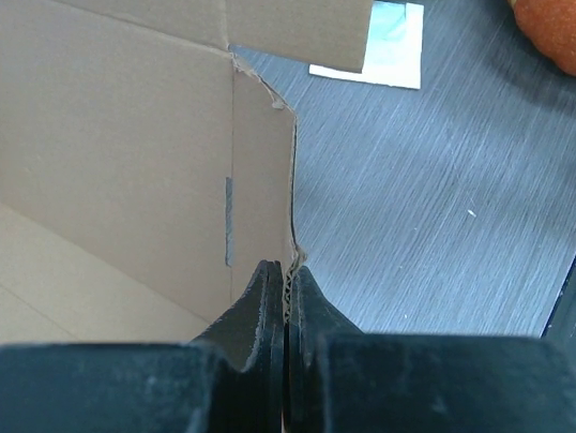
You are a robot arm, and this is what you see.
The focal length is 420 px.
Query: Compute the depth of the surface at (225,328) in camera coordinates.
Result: 8.7 cm.
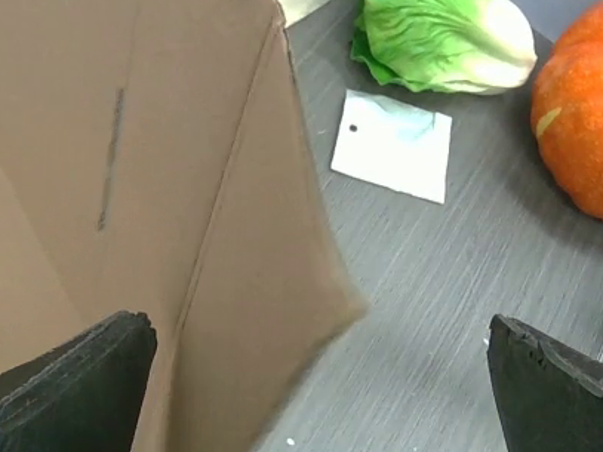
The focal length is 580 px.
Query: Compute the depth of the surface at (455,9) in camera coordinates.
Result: 50.7 cm.
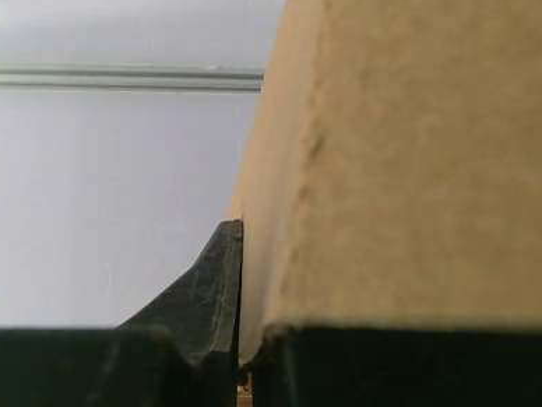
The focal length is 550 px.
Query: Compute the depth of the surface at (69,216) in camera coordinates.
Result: 78.8 cm.
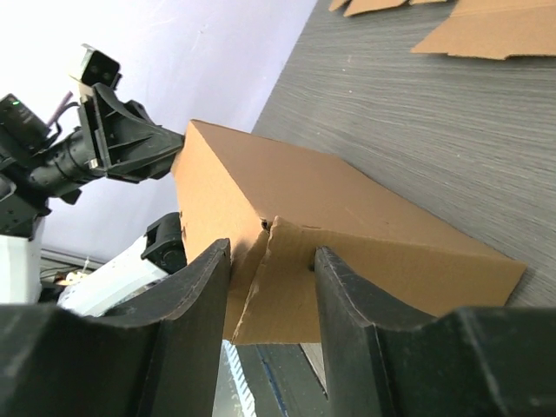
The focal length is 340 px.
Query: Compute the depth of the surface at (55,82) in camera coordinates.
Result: 64.8 cm.
